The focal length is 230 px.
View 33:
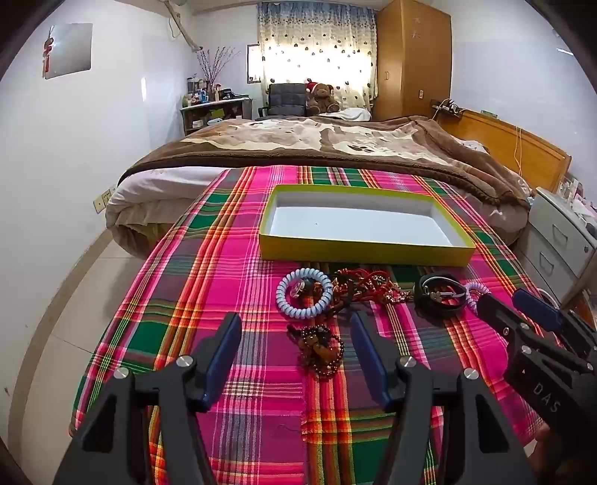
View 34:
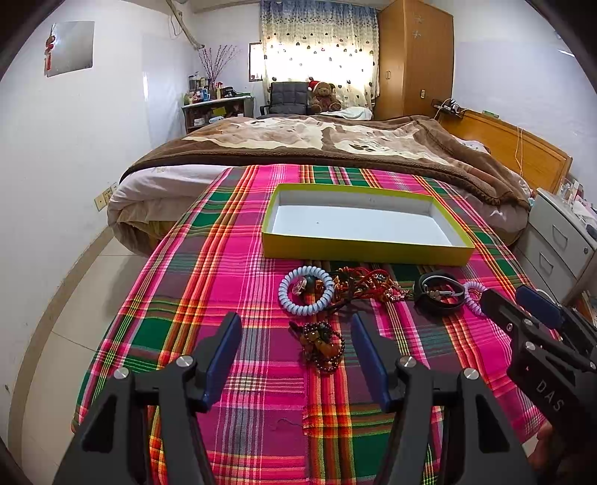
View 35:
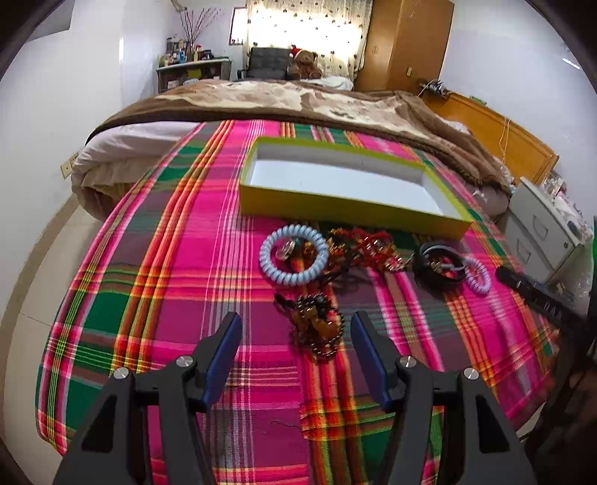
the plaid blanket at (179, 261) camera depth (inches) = 6.8
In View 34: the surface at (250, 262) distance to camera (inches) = 10.4
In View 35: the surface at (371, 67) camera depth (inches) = 65.8
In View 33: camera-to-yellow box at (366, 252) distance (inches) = 9.7
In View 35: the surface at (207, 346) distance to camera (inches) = 3.3
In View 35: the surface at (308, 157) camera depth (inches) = 12.5
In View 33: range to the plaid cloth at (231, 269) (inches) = 10.0
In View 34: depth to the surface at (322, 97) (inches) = 84.2
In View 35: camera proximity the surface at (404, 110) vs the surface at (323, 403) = surface at (323, 403)
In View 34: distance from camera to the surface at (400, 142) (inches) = 47.5
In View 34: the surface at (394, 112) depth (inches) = 69.4
